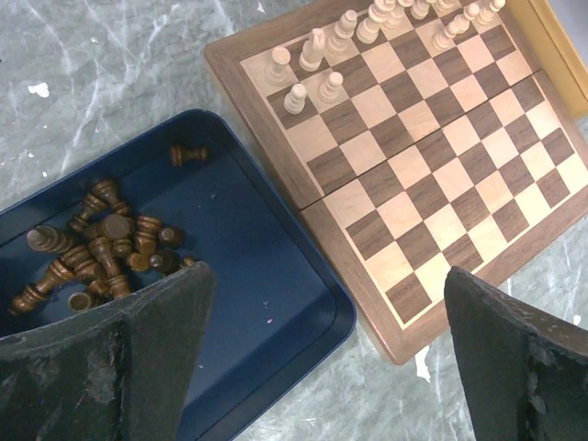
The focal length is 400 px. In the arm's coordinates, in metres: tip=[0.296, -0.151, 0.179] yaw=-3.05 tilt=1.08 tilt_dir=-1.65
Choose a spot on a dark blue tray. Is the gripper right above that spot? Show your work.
Dark blue tray: at (283, 311)
Spot straight below the gripper: (271, 280)
Gap right in the picture ≈ 0.011 m
Gap up in the picture ≈ -0.024 m
Picture right, in the arm's axes = (cos(yaw), sin(yaw)) = (cos(-3.05), sin(-3.05)) = (-0.996, -0.091)
Picture up, in the arm's axes = (-sin(yaw), cos(yaw)) = (0.091, -0.996)
Move = gap right × picture right + gap up × picture up = 0.011 × (-0.996, -0.091) + (-0.024) × (0.091, -0.996) = (-0.013, 0.023) m
Goal = tip + move = (0.296, -0.151) + (-0.013, 0.023) = (0.283, -0.128) m
Distance to move = √((-0.013)² + 0.023²) = 0.026 m
Lined up (within 0.02 m)? 0.026 ≥ 0.02, so no
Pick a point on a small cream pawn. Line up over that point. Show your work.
Small cream pawn: at (294, 103)
Spot straight below the gripper: (271, 280)
Gap right in the picture ≈ 0.008 m
Gap up in the picture ≈ 0.133 m
Picture right, in the arm's axes = (cos(yaw), sin(yaw)) = (cos(-3.05), sin(-3.05)) = (-0.996, -0.091)
Picture up, in the arm's axes = (-sin(yaw), cos(yaw)) = (0.091, -0.996)
Move = gap right × picture right + gap up × picture up = 0.008 × (-0.996, -0.091) + 0.133 × (0.091, -0.996) = (0.004, -0.133) m
Goal = tip + move = (0.296, -0.151) + (0.004, -0.133) = (0.300, -0.284) m
Distance to move = √(0.004² + (-0.133)²) = 0.133 m
Lined up before the move (within 0.02 m)? 0.133 ≥ 0.02, so no
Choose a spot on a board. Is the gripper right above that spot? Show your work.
Board: at (435, 170)
Spot straight below the gripper: (271, 280)
Gap right in the picture ≈ 0.132 m
Gap up in the picture ≈ 0.094 m
Picture right, in the arm's axes = (cos(yaw), sin(yaw)) = (cos(-3.05), sin(-3.05)) = (-0.996, -0.091)
Picture up, in the arm's axes = (-sin(yaw), cos(yaw)) = (0.091, -0.996)
Move = gap right × picture right + gap up × picture up = 0.132 × (-0.996, -0.091) + 0.094 × (0.091, -0.996) = (-0.123, -0.106) m
Goal = tip + move = (0.296, -0.151) + (-0.123, -0.106) = (0.173, -0.257) m
Distance to move = √((-0.123)² + (-0.106)²) = 0.162 m
Lined up (within 0.02 m)? 0.162 ≥ 0.02, so no
